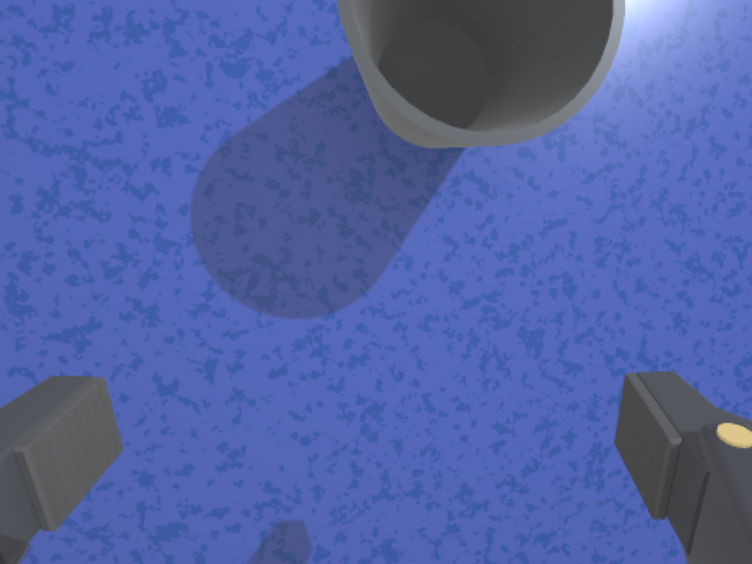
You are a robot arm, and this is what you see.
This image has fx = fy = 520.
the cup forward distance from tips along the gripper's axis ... 12.9 cm
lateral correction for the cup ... Right by 2.9 cm
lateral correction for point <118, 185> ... Left by 9.5 cm
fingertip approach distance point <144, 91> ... 11.2 cm
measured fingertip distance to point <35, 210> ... 15.5 cm
